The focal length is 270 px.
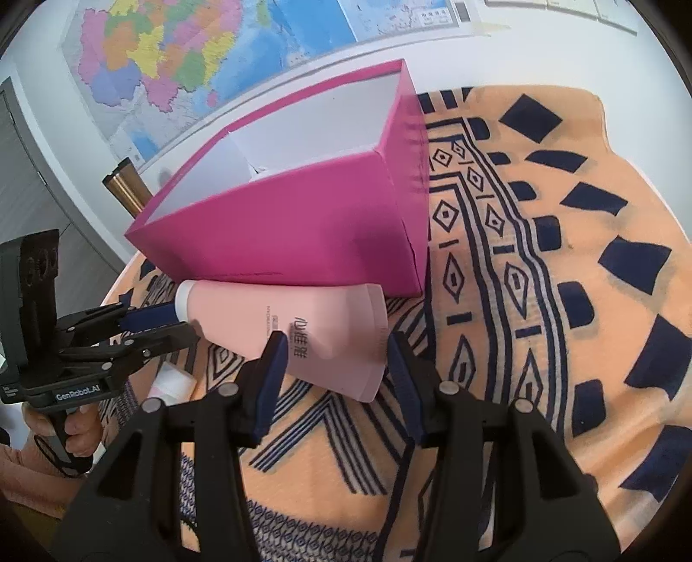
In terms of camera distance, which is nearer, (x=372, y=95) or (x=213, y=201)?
(x=213, y=201)

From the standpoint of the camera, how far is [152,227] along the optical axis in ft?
0.61

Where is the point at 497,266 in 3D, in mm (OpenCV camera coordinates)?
(104, -5, 151)

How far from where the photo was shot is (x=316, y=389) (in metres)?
0.15

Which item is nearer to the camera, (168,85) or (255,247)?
(255,247)

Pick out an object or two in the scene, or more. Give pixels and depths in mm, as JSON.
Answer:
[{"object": "pink tube", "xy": [302, 328], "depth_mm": 131}, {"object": "orange patterned cloth", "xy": [540, 259], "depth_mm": 138}, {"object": "magenta box", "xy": [281, 228], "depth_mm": 146}, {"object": "brass cylinder", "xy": [126, 185], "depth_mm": 401}]

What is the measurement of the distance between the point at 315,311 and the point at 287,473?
3.88 inches

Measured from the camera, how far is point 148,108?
385 mm

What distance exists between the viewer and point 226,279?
22.2 cm

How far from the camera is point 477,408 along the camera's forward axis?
6.4cm

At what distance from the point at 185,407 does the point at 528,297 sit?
6.98 inches

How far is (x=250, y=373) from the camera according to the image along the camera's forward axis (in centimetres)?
8.6

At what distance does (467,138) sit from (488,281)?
217mm

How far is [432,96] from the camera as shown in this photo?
0.25m

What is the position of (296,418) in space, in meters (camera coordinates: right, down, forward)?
(-0.024, 0.087, 0.145)

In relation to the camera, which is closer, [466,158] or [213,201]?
[213,201]

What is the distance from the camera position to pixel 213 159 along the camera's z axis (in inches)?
13.03

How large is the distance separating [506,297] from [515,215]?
83mm
